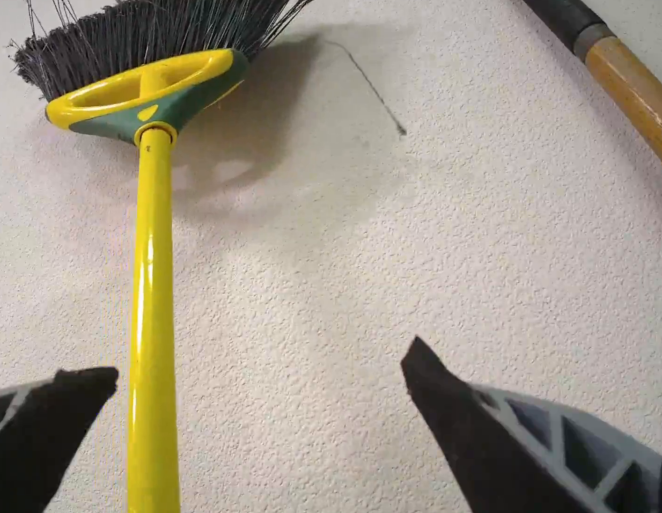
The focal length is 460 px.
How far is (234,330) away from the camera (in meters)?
0.36

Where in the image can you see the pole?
(153,348)

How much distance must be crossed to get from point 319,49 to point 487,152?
0.22 metres

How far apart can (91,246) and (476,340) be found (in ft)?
1.21

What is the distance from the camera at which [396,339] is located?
0.34 m

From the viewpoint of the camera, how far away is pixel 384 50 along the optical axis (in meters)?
0.46

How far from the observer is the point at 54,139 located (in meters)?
0.53

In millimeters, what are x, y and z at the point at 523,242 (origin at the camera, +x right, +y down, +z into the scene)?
(142, -11, 346)

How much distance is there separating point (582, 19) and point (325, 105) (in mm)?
231

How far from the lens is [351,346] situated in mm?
341

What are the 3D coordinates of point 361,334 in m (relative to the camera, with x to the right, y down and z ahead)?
(0.024, 0.057, 0.343)

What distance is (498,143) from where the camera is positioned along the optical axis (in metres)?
0.39

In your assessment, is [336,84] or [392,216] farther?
[336,84]

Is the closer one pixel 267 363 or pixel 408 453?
pixel 408 453

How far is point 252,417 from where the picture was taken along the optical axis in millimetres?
331

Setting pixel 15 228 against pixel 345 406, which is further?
pixel 15 228

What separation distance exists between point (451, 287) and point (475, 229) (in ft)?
0.17

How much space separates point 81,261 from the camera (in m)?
0.43
